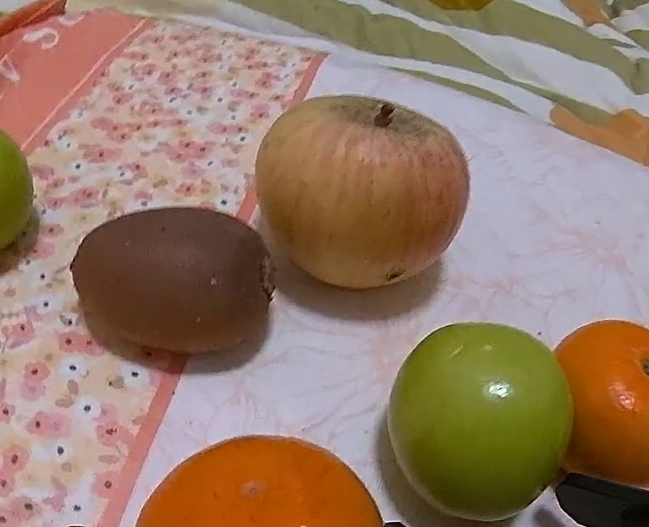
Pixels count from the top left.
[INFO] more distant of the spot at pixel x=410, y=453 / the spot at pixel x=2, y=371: The spot at pixel x=2, y=371
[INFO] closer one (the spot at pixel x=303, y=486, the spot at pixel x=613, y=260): The spot at pixel x=303, y=486
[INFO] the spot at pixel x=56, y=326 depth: 19.4cm
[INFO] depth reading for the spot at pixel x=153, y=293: 17.6cm
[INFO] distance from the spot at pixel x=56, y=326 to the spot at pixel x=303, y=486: 11.7cm
